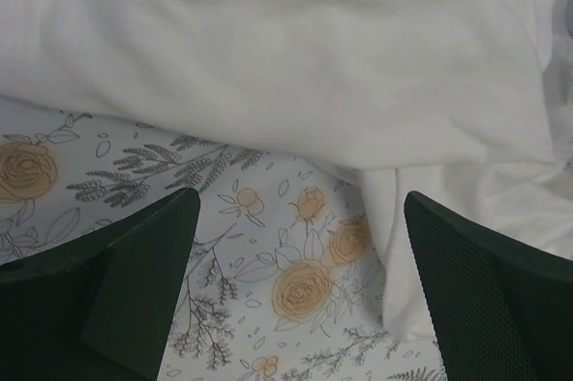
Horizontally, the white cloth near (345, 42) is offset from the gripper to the right.
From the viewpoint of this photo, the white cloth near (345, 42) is 6 inches away.
